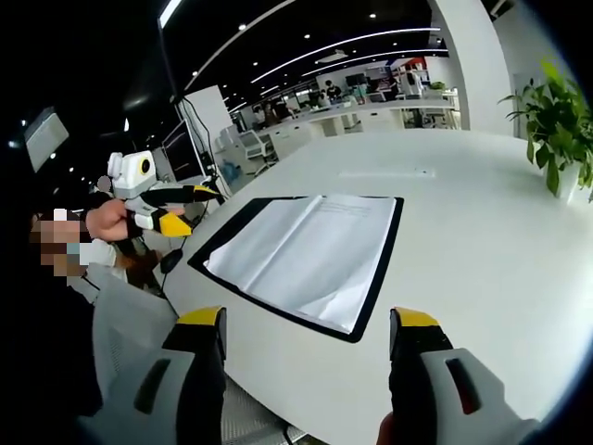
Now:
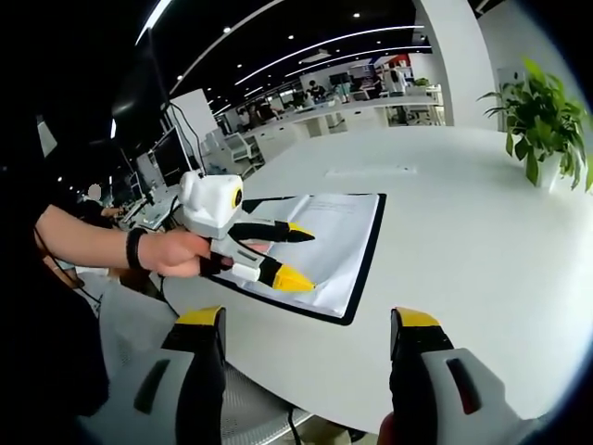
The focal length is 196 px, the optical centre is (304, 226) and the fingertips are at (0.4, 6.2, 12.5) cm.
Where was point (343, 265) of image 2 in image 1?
[354, 275]
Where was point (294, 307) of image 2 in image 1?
[298, 318]
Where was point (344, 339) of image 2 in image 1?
[351, 357]
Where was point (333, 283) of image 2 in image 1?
[341, 295]
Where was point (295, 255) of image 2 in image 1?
[303, 259]
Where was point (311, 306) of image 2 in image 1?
[317, 319]
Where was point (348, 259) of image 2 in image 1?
[361, 268]
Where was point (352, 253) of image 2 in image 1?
[365, 262]
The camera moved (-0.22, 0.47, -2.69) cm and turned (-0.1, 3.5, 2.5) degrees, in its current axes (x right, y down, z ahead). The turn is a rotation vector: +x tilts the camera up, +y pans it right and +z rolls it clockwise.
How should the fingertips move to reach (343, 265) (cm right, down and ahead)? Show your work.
Same point in image 1: (354, 275)
Lens distortion: small
With the camera's turn undone = (354, 275) rotated by (0.1, -3.5, -2.5) degrees = (343, 272)
Disparity in y = 272 - 265 = 7 px, too small to triangulate
Depth by eye ≈ 29.7 cm
Right of the camera = (x - centre x) × depth / focal length = (343 - 304) × 29.7 / 196 = 5.9 cm
Down from the camera = (y - centre y) × depth / focal length = (265 - 226) × 29.7 / 196 = 5.9 cm
Offset = (right, down, depth) - fingertips = (5.9, 5.9, 29.7) - (0.4, 6.2, 12.5) = (5.5, -0.3, 17.2) cm
Is that point where the fingertips would close? no
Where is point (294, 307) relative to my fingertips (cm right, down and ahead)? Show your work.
Same point in image 1: (298, 318)
Lens distortion: too large to triangulate
Depth by eye ≈ 27.7 cm
Right of the camera ≈ -1.5 cm
Down from the camera ≈ 12.1 cm
Offset = (right, down, depth) - fingertips = (-1.5, 12.1, 27.7) - (0.4, 6.2, 12.5) = (-1.9, 5.9, 15.2) cm
Is that point where the fingertips would close? no
